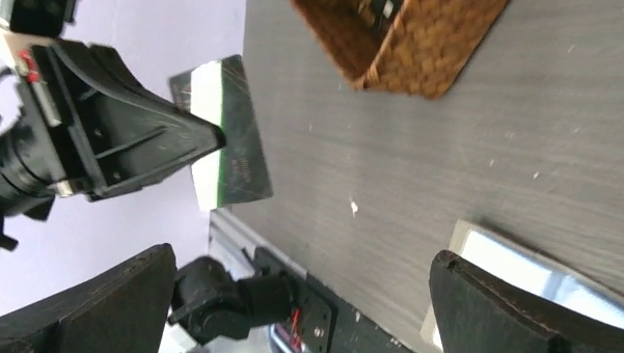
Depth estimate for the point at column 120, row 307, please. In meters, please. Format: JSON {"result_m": 0.106}
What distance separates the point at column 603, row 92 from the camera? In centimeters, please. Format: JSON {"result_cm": 25.5}
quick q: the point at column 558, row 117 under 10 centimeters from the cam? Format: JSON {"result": false}
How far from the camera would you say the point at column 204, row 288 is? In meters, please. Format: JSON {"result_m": 0.478}
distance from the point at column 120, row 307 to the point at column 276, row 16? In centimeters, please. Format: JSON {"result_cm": 54.2}
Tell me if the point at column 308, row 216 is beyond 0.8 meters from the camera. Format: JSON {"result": false}
